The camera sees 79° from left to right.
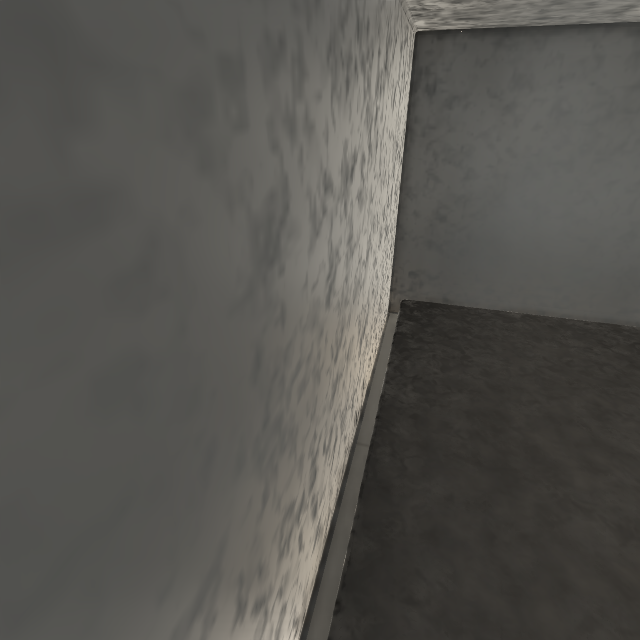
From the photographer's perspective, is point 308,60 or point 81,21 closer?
point 81,21

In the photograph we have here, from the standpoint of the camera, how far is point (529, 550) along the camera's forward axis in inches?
20.31

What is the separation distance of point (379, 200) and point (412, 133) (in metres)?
0.44

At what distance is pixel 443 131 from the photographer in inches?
38.48

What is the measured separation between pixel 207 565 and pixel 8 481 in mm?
144

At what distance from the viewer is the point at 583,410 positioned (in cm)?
74.8

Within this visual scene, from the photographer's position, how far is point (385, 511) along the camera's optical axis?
0.56 m

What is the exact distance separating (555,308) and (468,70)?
67.5 centimetres

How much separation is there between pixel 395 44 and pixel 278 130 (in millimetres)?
536

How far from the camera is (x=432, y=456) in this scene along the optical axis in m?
0.65

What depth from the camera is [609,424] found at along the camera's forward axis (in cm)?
71.5

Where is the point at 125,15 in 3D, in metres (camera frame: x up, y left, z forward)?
(0.083, 0.053, 0.106)

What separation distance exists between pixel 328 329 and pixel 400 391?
437 mm

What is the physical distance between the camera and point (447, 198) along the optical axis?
1050mm

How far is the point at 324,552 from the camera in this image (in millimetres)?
590

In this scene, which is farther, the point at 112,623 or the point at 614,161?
the point at 614,161

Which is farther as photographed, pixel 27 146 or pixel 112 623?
pixel 112 623

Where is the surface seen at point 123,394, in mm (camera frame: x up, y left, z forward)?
(-24, 63, 125)

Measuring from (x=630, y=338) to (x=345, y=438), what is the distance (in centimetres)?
81.4

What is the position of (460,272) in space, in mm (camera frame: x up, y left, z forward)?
(140, -413, 1137)

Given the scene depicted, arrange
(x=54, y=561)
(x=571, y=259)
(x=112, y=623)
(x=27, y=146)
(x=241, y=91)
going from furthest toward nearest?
(x=571, y=259) > (x=241, y=91) > (x=112, y=623) > (x=54, y=561) > (x=27, y=146)

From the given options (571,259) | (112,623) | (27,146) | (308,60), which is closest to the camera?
(27,146)

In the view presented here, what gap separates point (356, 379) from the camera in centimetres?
70.3
